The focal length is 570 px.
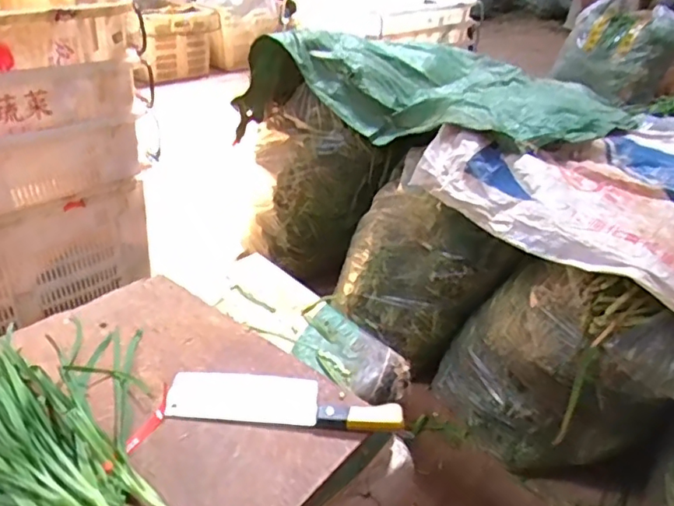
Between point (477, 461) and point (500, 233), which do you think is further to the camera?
point (477, 461)

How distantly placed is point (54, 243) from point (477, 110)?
0.863 metres

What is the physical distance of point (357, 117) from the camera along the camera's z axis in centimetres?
115.0

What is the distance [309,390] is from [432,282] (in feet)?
1.425

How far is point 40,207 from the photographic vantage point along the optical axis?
109.6cm

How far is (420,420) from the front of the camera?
1.124m

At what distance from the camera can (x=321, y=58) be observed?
117.8 cm

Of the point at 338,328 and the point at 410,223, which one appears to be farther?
the point at 410,223

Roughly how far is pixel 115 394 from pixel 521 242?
0.575 metres

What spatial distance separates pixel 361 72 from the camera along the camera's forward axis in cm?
117.2

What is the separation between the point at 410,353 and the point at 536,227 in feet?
1.490

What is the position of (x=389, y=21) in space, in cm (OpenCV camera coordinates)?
(18.7, -82.5, 203.0)

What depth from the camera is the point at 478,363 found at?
1.039 metres

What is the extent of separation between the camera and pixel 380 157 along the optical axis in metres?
1.207

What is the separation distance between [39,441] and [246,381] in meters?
0.232

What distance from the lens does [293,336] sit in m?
0.783

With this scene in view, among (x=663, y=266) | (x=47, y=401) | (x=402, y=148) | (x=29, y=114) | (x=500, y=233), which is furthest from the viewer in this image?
(x=402, y=148)

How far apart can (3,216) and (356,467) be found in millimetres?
798

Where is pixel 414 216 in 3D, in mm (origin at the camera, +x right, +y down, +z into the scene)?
(142, -66, 1044)

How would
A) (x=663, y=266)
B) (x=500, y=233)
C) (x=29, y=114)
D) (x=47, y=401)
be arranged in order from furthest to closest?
(x=29, y=114), (x=500, y=233), (x=663, y=266), (x=47, y=401)

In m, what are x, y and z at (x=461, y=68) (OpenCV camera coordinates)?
(0.293, -0.434, 1.337)

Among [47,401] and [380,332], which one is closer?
[47,401]

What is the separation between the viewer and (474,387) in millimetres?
1046
